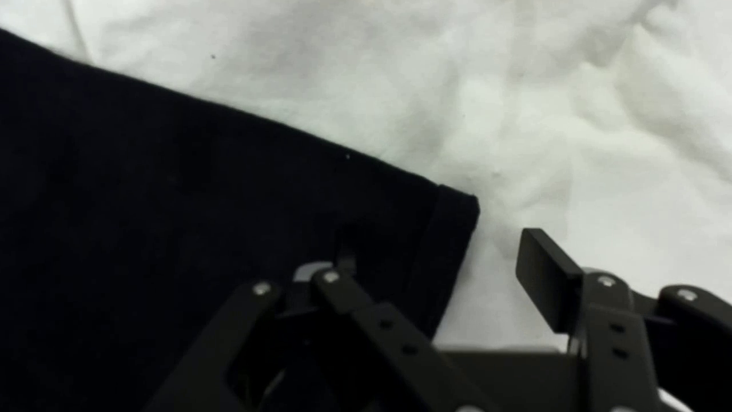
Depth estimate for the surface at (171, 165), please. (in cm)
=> Looks like 16.0 centimetres.
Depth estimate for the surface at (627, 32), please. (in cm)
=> Looks like 16.2 centimetres.
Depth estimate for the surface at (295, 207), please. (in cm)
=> Looks like 17.1 centimetres.
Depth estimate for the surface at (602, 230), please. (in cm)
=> Looks like 17.6 centimetres.
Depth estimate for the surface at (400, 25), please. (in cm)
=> Looks like 16.3 centimetres.
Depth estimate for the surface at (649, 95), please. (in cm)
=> Looks like 16.6 centimetres.
